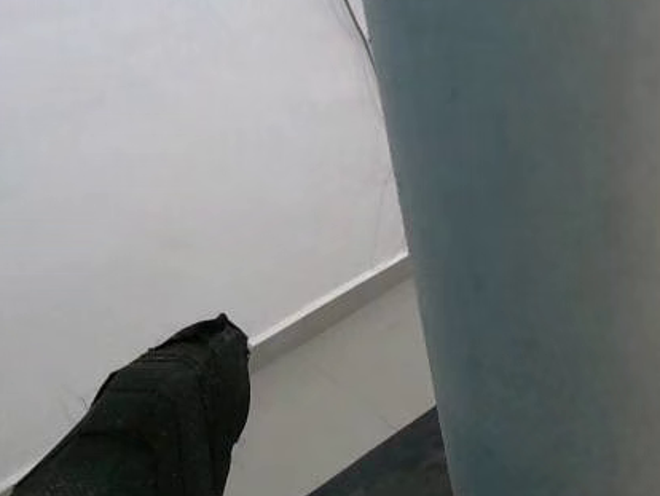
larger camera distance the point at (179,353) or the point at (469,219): point at (179,353)
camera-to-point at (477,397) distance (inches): 3
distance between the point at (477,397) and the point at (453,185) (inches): 1
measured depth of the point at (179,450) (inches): 3
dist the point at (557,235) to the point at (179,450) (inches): 2
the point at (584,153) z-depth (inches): 2
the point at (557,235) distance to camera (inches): 2
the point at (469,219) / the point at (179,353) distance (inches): 2
